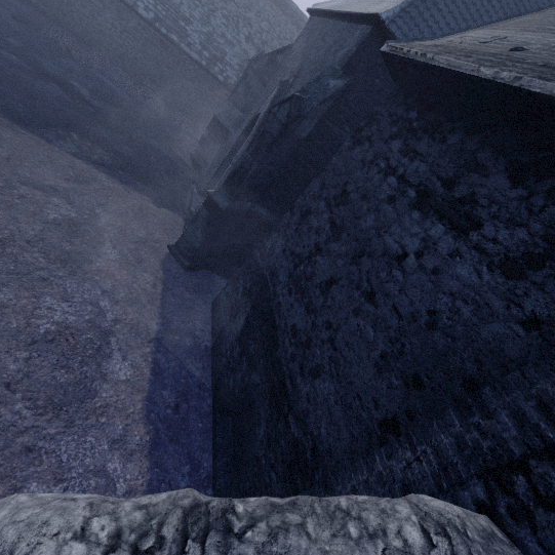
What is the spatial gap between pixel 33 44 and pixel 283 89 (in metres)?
11.1

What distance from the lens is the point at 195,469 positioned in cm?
575

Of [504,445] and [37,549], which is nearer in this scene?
[37,549]

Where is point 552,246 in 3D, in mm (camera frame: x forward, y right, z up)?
(3007, 2497, 273)

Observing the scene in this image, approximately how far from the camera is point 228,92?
20837mm

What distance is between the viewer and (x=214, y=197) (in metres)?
8.60

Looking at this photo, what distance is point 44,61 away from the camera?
13429mm

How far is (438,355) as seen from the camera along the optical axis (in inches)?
135

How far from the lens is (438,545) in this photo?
1602 millimetres

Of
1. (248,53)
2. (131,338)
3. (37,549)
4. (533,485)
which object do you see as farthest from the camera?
(248,53)

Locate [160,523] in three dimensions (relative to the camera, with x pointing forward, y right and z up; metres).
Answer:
(1.55, -0.57, -1.21)

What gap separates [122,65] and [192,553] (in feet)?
78.3

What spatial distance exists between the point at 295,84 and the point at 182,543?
11389 mm

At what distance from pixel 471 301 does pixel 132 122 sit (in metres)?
15.9

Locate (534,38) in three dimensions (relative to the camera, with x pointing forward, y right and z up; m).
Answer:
(4.70, 3.56, 3.29)

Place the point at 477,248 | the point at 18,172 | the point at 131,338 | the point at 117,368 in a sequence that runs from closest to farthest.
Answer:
the point at 477,248
the point at 117,368
the point at 131,338
the point at 18,172

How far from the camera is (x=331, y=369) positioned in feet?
15.0

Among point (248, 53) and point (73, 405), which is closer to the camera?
point (73, 405)

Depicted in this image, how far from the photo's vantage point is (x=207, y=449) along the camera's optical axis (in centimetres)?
617

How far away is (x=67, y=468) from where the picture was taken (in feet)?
15.1

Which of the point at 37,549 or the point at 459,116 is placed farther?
the point at 459,116

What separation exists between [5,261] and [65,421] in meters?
3.41

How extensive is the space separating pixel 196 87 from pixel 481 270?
71.1 ft
